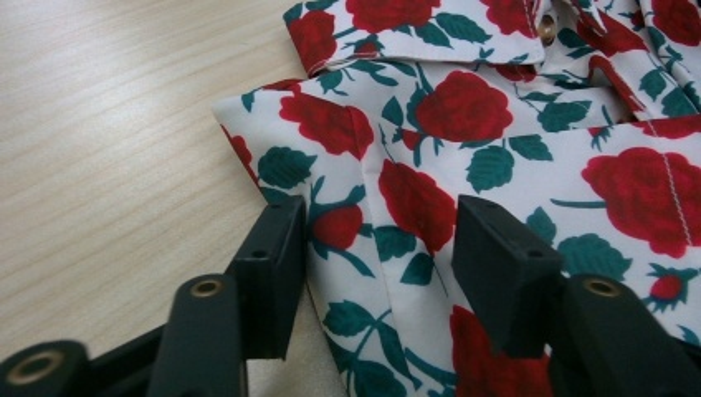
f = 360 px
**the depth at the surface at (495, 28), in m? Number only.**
0.151

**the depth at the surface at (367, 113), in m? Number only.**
0.119

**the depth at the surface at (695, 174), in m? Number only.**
0.112

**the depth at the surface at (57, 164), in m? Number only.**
0.128

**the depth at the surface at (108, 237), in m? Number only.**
0.113

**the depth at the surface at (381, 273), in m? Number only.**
0.087

